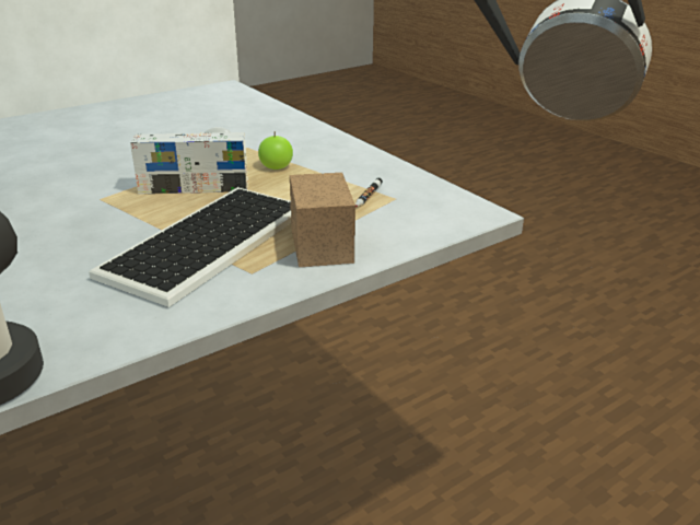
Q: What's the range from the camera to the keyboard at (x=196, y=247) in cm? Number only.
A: 91.7
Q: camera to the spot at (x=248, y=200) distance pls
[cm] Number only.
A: 104.6
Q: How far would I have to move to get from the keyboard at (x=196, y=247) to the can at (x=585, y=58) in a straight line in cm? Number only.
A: 59.0
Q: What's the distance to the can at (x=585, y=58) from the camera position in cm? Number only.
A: 46.4
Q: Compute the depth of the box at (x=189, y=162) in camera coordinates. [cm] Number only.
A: 108.4
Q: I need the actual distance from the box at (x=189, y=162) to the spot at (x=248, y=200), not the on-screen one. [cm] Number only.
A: 12.2
